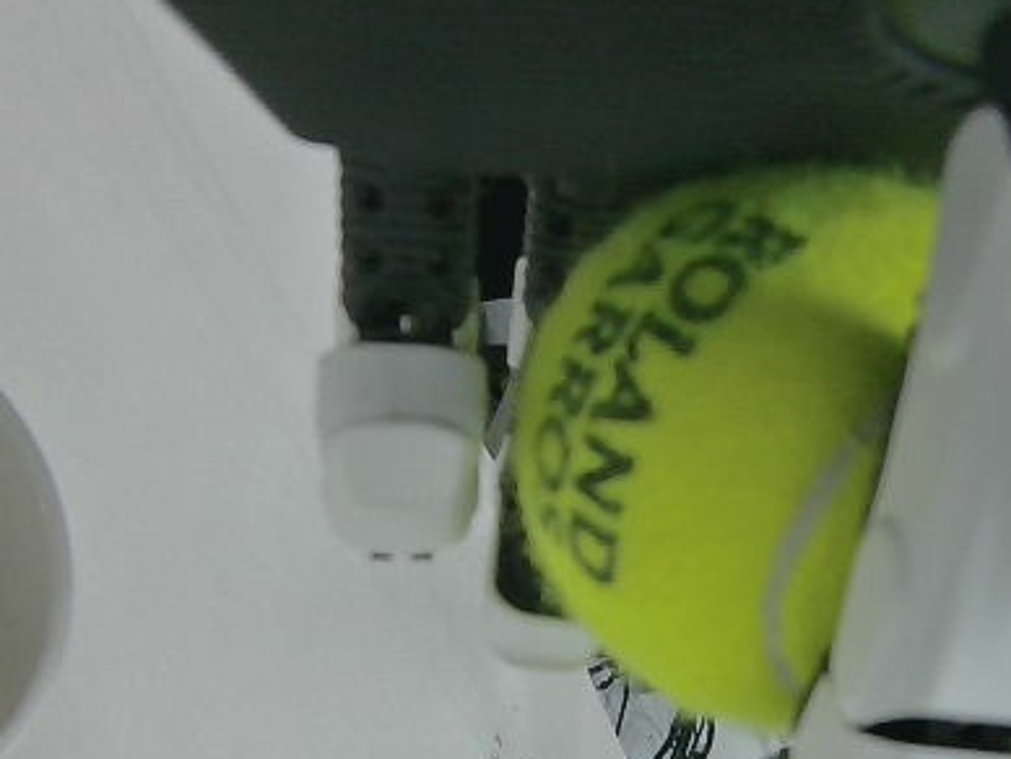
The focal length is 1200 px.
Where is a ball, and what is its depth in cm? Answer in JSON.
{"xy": [718, 354], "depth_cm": 10.0}
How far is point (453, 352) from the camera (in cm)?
13.4
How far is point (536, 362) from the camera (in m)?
0.115
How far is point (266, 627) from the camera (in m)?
0.466
